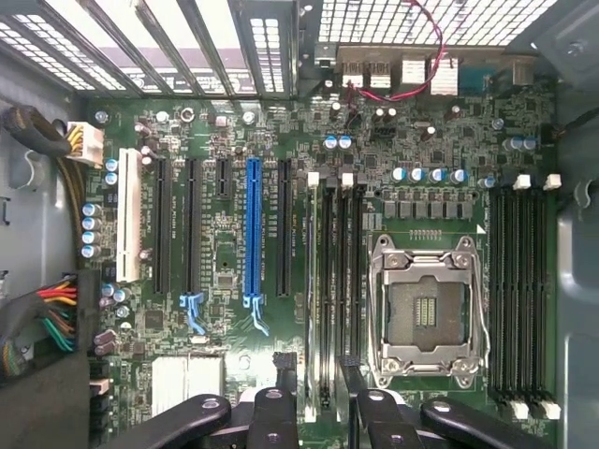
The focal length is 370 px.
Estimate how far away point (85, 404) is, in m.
0.221
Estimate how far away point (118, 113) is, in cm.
25.3
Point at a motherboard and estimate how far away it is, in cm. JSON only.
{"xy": [316, 231], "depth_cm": 25.1}
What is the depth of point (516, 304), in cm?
25.0
